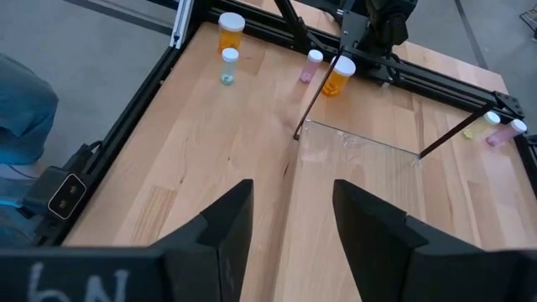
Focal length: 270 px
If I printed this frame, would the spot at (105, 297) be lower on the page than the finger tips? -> yes
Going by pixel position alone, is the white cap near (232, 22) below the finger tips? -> no
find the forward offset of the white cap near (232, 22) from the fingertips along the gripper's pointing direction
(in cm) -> 42.8 centimetres
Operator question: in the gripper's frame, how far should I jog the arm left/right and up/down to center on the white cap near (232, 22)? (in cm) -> 7.4 centimetres left, 9.7 centimetres up
